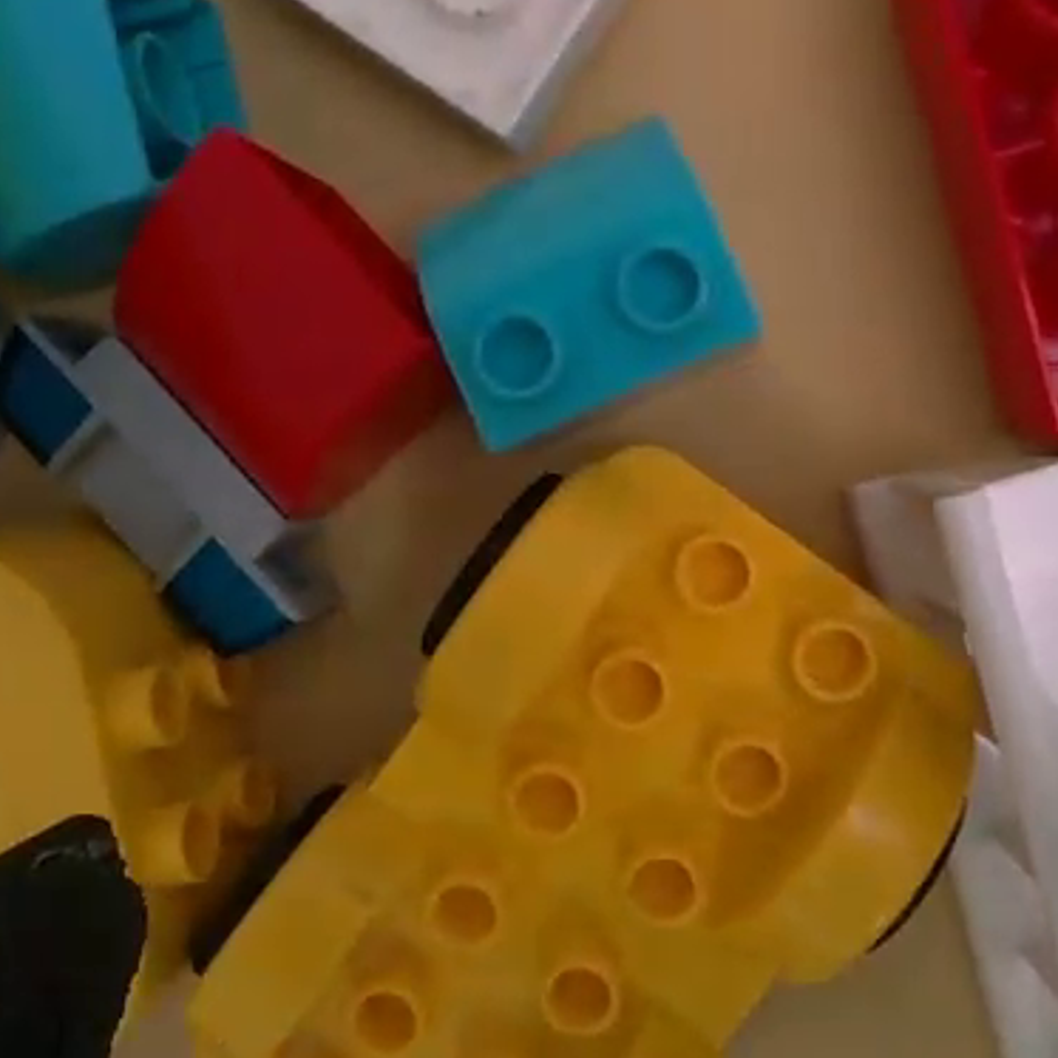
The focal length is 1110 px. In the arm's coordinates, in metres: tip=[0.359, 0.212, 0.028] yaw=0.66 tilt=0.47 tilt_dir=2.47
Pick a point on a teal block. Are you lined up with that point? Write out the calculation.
Teal block: pixel (588, 285)
Going straight down, the gripper lands at: (700, 788)
Offset right in the image ≈ -0.010 m
Offset up in the image ≈ 0.055 m
Image right, in the arm's axes = (cos(yaw), sin(yaw)) = (cos(0.66), sin(0.66)) = (0.790, 0.613)
Image up, in the arm's axes = (-sin(yaw), cos(yaw)) = (-0.613, 0.790)
Move = offset right * image right + offset up * image up = -0.010 * (0.790, 0.613) + 0.055 * (-0.613, 0.790) = (-0.042, 0.037) m
Target = tip + move = (0.359, 0.212) + (-0.042, 0.037) = (0.317, 0.249) m
Length of the move = sqrt((-0.042)^2 + 0.037^2) = 0.056 m
Lined up (within 0.02 m)? 0.056 >= 0.02, so no
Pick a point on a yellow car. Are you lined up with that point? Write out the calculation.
Yellow car: pixel (614, 787)
Going straight down, the gripper lands at: (700, 788)
Offset right in the image ≈ -0.011 m
Offset up in the image ≈ -0.001 m
Image right, in the arm's axes = (cos(yaw), sin(yaw)) = (cos(0.66), sin(0.66)) = (0.790, 0.613)
Image up, in the arm's axes = (-sin(yaw), cos(yaw)) = (-0.613, 0.790)
Move = offset right * image right + offset up * image up = -0.011 * (0.790, 0.613) + (-0.001) * (-0.613, 0.790) = (-0.008, -0.008) m
Target = tip + move = (0.359, 0.212) + (-0.008, -0.008) = (0.351, 0.204) m
Length of the move = sqrt((-0.008)^2 + (-0.008)^2) = 0.011 m
Lined up (within 0.02 m)? 0.011 < 0.02, so yes
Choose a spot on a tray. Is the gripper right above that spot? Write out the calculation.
Tray: pixel (823, 276)
Going straight down, the gripper lands at: (700, 788)
Offset right in the image ≈ 0.014 m
Offset up in the image ≈ 0.061 m
Image right, in the arm's axes = (cos(yaw), sin(yaw)) = (cos(0.66), sin(0.66)) = (0.790, 0.613)
Image up, in the arm's axes = (-sin(yaw), cos(yaw)) = (-0.613, 0.790)
Move = offset right * image right + offset up * image up = 0.014 * (0.790, 0.613) + 0.061 * (-0.613, 0.790) = (-0.026, 0.057) m
Target = tip + move = (0.359, 0.212) + (-0.026, 0.057) = (0.333, 0.269) m
Length of the move = sqrt((-0.026)^2 + 0.057^2) = 0.063 m
Lined up (within 0.02 m)? 0.063 >= 0.02, so no
